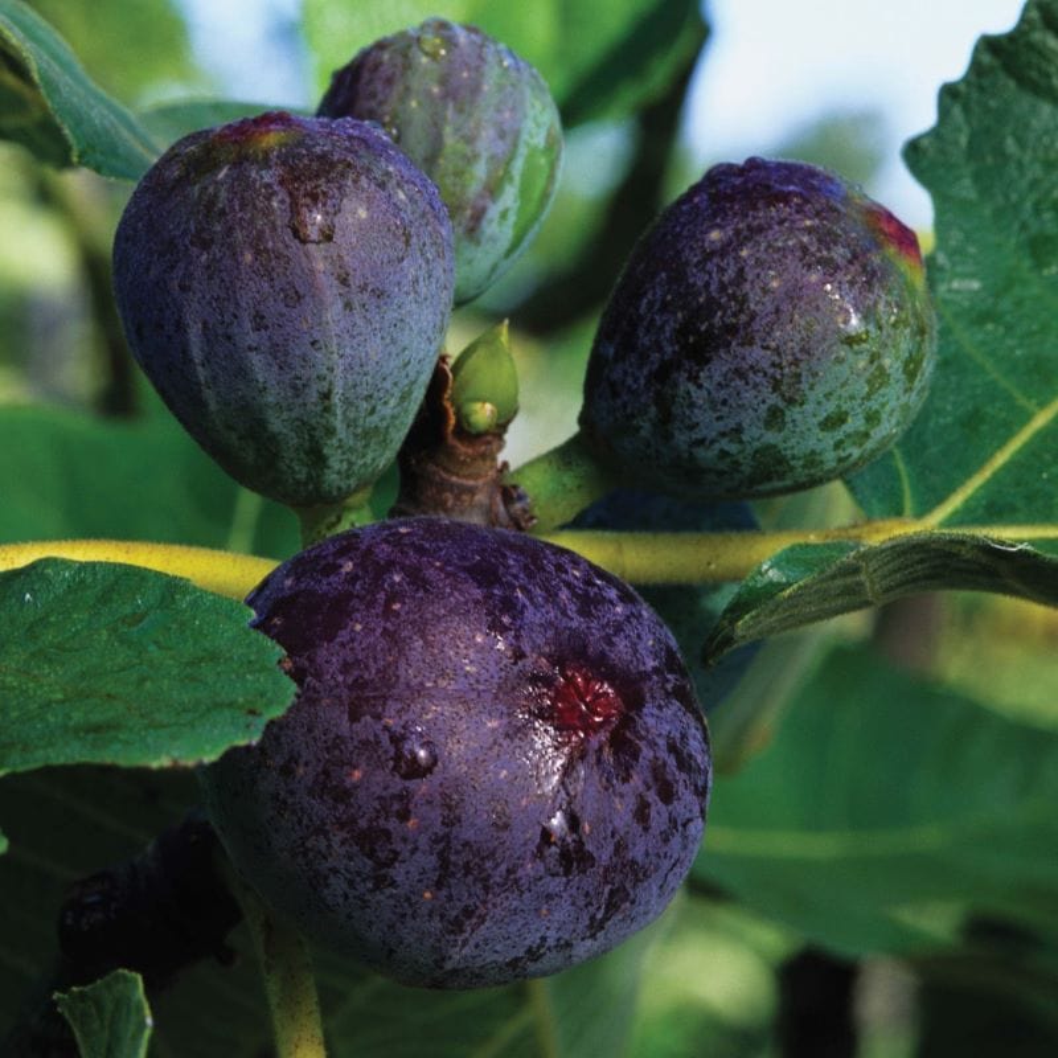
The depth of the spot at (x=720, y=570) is 29.2 centimeters.
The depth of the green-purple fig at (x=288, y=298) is 25.7 centimeters.
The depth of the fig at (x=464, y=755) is 23.8 centimeters.
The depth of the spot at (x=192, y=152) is 26.4 centimeters.
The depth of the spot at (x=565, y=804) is 24.2 centimeters.
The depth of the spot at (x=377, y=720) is 23.8 centimeters.
